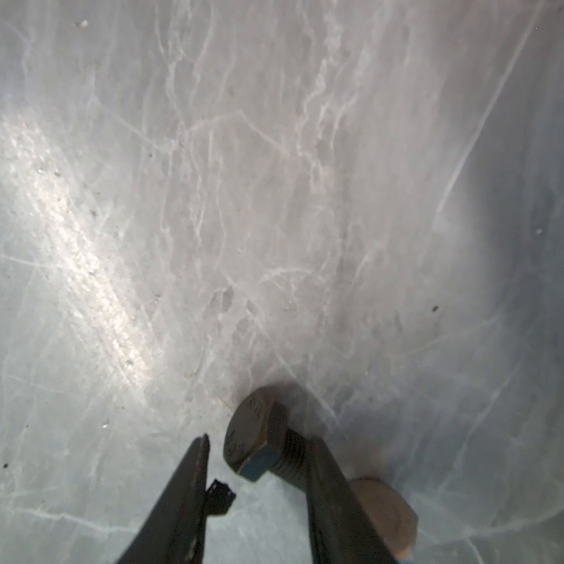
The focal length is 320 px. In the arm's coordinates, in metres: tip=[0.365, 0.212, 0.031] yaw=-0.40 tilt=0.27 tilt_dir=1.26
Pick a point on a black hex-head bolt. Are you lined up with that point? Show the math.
Black hex-head bolt: at (262, 445)
Going straight down, the gripper lands at: (253, 454)
Error right in the image ≈ 0.003 m
Error up in the image ≈ 0.008 m
Image right, in the arm's axes = (cos(yaw), sin(yaw)) = (cos(-0.40), sin(-0.40)) = (0.921, -0.389)
Image up, in the arm's axes = (-sin(yaw), cos(yaw)) = (0.389, 0.921)
Move = error right × image right + error up × image up = 0.003 × (0.921, -0.389) + 0.008 × (0.389, 0.921) = (0.006, 0.006) m
New position = tip + move = (0.365, 0.212) + (0.006, 0.006) = (0.371, 0.218) m
Length of the move = √(0.006² + 0.006²) = 0.008 m
Lined up (within 0.02 m)? 0.008 < 0.02, so yes
